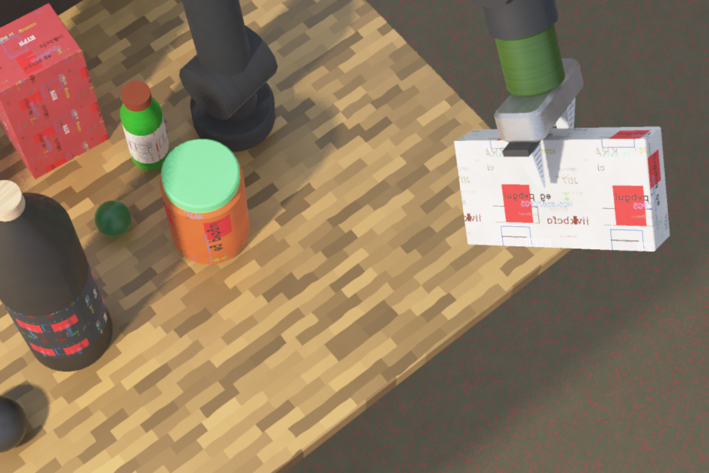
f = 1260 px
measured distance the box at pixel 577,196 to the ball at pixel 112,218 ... 0.54 m
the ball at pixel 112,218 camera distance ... 1.33 m
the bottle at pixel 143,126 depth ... 1.31 m
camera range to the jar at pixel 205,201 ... 1.23 m
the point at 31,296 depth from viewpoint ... 1.11 m
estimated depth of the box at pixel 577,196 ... 1.00 m
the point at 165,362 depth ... 1.30 m
